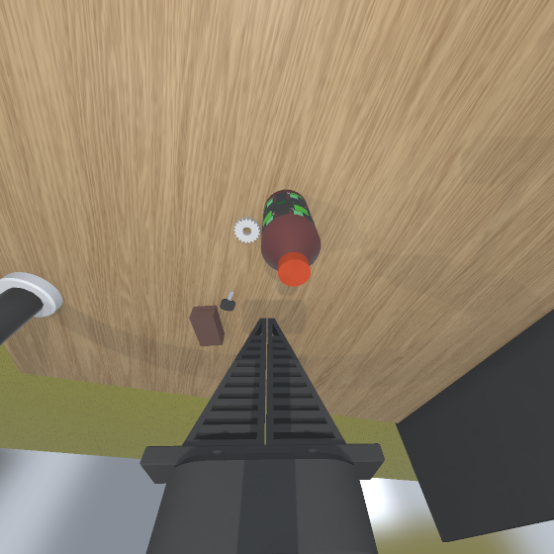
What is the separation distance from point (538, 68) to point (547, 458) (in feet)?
2.062

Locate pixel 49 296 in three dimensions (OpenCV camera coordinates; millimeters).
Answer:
(-395, 34, 402)

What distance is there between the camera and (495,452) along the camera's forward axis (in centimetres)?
50.2

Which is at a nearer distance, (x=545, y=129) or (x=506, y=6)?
(x=506, y=6)

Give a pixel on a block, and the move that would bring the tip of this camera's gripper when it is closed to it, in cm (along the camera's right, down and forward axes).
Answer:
(207, 325), offset (-12.4, 6.0, 27.4)

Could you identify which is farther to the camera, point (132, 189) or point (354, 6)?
point (132, 189)

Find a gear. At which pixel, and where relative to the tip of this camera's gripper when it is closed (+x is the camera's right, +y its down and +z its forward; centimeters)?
(244, 234), offset (-4.2, -9.6, 19.0)

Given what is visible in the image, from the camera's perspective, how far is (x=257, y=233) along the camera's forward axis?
1.149 feet

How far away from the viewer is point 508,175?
31.6 cm

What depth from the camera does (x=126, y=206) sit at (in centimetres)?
33.1

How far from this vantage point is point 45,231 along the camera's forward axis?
35.1 cm

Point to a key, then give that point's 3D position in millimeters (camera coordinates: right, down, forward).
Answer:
[228,303], at (-93, 50, 438)

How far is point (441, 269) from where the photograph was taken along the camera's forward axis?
1.330 feet

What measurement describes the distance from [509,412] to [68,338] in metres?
0.956

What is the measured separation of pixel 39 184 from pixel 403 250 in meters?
0.541

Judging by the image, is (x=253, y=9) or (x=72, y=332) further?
(x=72, y=332)

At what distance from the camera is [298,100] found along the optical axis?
10.41 inches

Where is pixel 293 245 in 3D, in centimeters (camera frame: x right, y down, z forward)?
(1.6, -3.0, 21.9)

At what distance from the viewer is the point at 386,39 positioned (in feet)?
0.777

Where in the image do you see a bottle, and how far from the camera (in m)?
(289,236), 0.223 m

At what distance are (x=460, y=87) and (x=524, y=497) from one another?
71.6 cm
